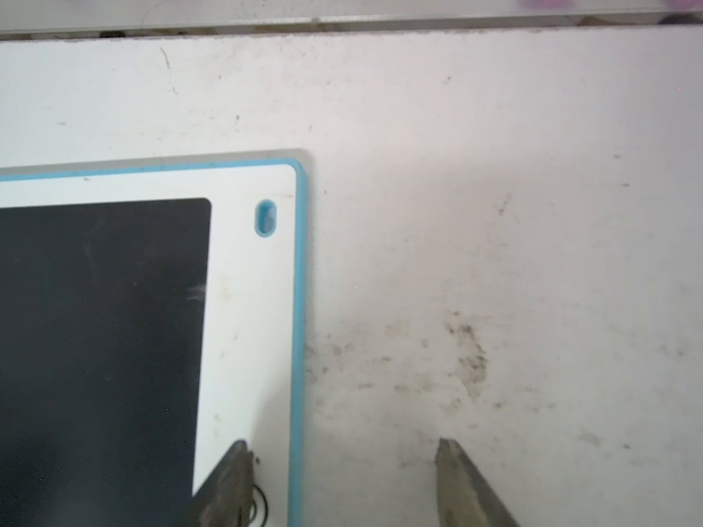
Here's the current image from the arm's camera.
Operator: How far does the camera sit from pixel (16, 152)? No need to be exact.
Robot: 0.12 m
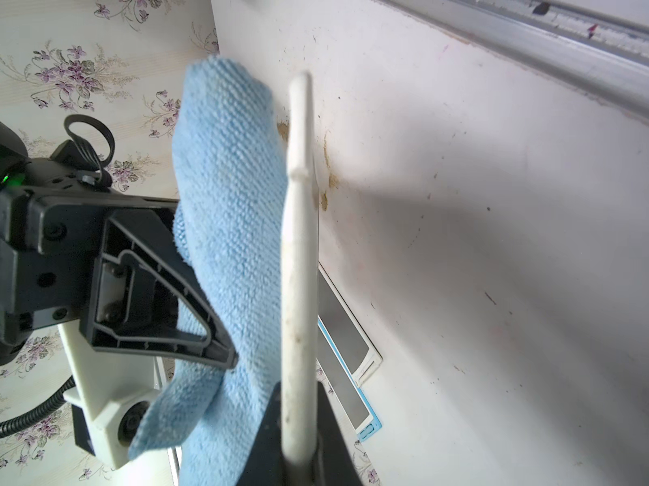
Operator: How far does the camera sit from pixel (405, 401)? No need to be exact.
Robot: 0.36 m
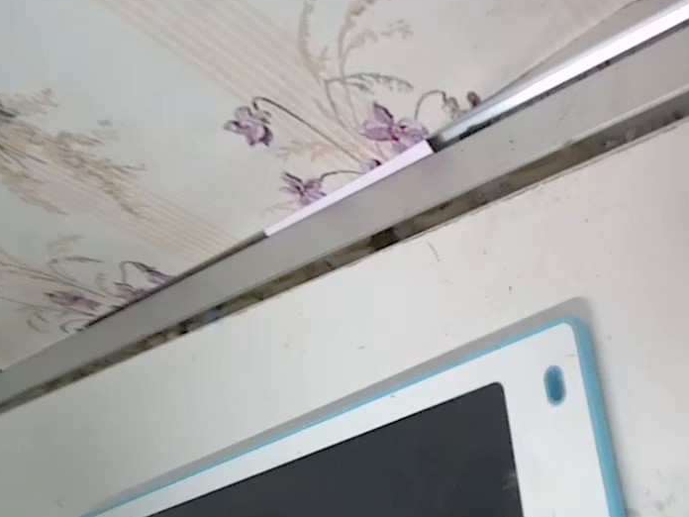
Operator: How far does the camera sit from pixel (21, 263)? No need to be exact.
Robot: 0.42 m
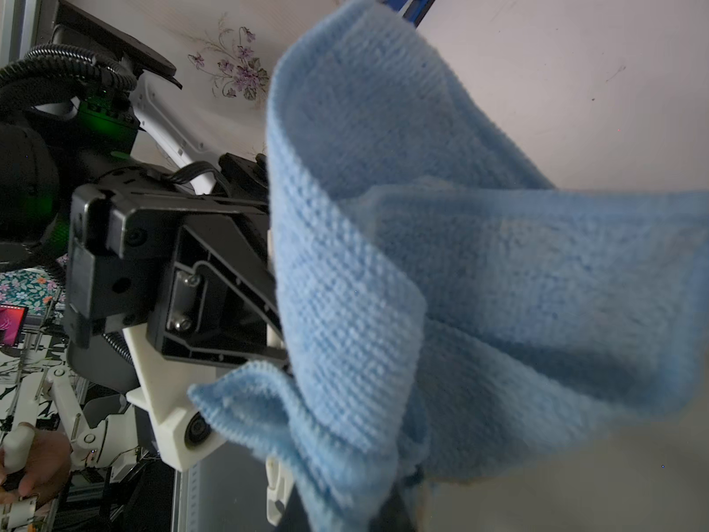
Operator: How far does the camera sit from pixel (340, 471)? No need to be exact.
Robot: 0.06 m
